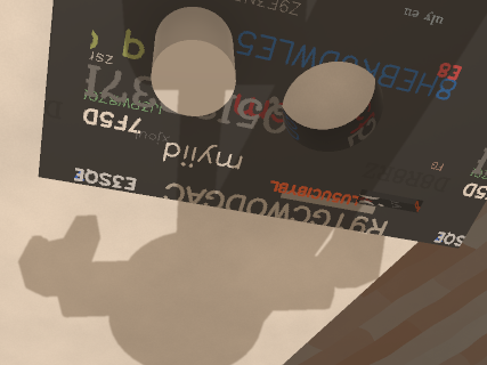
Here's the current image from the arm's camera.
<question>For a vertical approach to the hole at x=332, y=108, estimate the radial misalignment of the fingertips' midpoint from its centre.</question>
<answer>0.057 meters.</answer>
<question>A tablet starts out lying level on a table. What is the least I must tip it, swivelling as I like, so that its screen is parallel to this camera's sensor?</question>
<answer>36 degrees.</answer>
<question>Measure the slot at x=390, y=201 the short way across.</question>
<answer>0.007 meters.</answer>
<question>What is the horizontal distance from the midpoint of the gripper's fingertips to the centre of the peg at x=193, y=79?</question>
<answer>0.006 meters.</answer>
